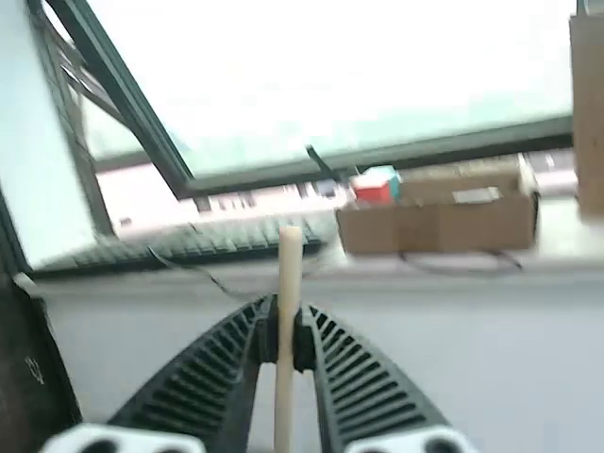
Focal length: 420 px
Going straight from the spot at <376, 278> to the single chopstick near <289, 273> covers 31 cm.
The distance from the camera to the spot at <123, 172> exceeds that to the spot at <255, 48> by 27 cm.
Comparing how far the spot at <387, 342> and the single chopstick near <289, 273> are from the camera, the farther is the spot at <387, 342>.
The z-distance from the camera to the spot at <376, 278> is 43 cm.
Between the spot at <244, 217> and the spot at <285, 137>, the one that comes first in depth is the spot at <244, 217>.
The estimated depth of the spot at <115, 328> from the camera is 63 cm.
